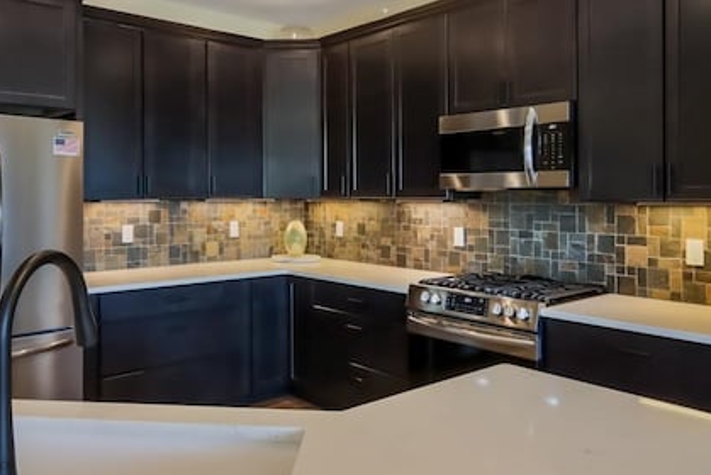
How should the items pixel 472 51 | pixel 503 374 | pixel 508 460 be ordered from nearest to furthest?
pixel 508 460, pixel 503 374, pixel 472 51

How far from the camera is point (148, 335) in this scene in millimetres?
3421

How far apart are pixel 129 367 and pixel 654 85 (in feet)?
9.48

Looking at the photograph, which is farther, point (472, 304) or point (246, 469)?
point (472, 304)

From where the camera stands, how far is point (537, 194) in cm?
341

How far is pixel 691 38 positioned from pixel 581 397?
5.63ft

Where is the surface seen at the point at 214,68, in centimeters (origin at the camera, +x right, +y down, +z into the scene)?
(-91, -109, 392)

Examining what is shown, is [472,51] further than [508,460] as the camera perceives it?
Yes

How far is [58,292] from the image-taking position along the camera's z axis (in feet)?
9.59

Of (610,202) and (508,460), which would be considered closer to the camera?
(508,460)

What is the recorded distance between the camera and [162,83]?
3.68m

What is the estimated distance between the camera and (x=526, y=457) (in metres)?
1.15

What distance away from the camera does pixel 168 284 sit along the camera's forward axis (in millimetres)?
3470

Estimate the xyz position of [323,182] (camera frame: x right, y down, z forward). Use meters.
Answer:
(-0.22, -0.38, 4.20)

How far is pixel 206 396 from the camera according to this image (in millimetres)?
3718

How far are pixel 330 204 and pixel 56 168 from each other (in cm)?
215

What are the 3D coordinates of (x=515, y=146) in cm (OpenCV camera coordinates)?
(77, -45, 306)

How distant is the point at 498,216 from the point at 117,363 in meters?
2.25

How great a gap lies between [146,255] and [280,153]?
1110 mm

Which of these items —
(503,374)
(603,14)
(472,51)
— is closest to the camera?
(503,374)

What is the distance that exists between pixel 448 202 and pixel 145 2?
2.30m

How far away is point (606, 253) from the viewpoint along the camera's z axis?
10.3 feet

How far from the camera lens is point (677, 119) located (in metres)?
2.53
